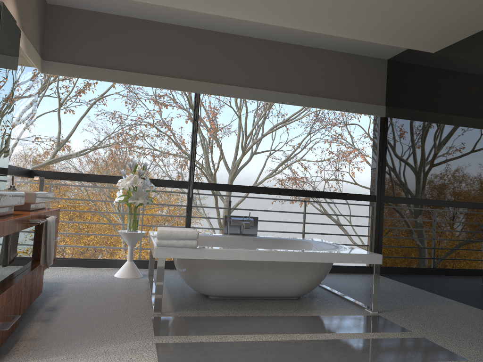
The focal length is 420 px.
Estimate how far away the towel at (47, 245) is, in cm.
306.2
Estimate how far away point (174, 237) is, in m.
3.26
